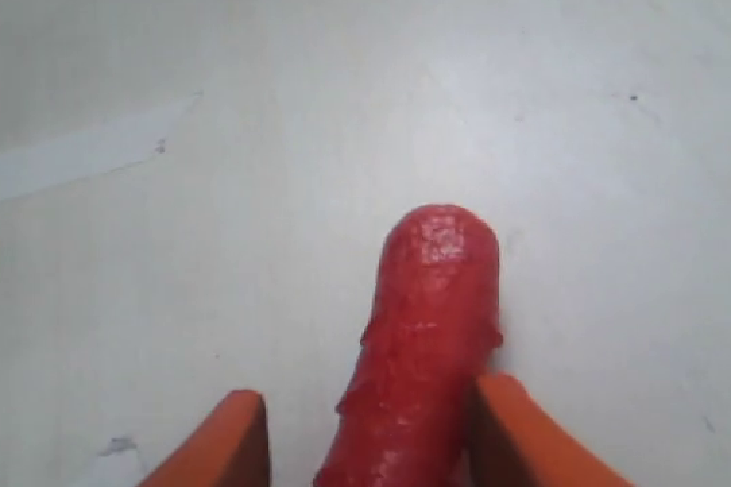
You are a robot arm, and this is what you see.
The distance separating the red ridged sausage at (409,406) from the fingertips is 0.9 cm.
